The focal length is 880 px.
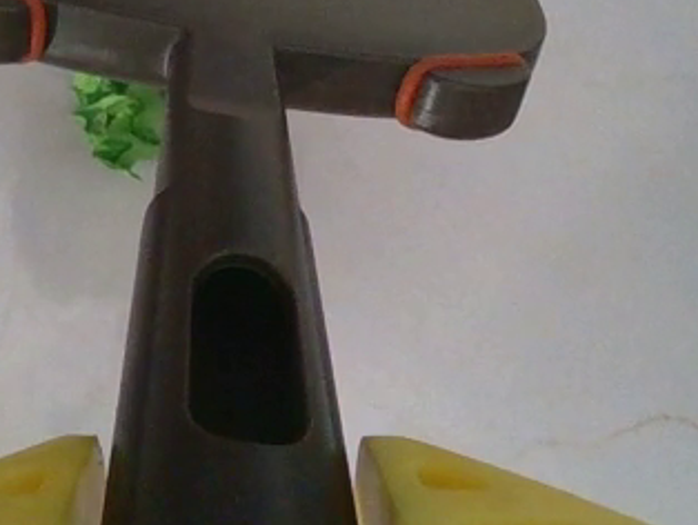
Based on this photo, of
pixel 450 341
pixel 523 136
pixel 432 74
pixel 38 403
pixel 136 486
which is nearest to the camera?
pixel 136 486

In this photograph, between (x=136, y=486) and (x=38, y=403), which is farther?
(x=38, y=403)

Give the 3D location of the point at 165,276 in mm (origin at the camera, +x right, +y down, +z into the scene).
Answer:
(-21, 2, 101)

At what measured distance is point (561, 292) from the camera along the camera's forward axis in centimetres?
36.3

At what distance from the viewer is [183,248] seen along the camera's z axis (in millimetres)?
105

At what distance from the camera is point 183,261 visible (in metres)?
0.103

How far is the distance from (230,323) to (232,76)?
0.187 ft

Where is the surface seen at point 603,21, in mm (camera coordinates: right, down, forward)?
(111, -107, 393)

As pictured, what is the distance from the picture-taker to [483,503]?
81 millimetres

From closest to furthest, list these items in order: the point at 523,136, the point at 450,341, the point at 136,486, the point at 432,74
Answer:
the point at 136,486, the point at 432,74, the point at 450,341, the point at 523,136

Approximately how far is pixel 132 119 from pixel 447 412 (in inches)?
6.28

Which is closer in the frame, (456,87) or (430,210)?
(456,87)

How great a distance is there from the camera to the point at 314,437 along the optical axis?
0.283 ft

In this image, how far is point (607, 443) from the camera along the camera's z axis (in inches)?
14.06

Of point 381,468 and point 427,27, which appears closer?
point 381,468

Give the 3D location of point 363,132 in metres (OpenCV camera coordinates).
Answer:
(0.005, -0.053, 0.353)

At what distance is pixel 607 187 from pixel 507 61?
0.697ft

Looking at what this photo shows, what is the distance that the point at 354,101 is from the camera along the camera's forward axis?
17.0 cm

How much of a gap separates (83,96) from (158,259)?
23.1cm

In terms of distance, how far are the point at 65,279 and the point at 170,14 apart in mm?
179

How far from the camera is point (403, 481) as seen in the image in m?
0.084

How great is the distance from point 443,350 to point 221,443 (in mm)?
269

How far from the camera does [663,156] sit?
388 mm
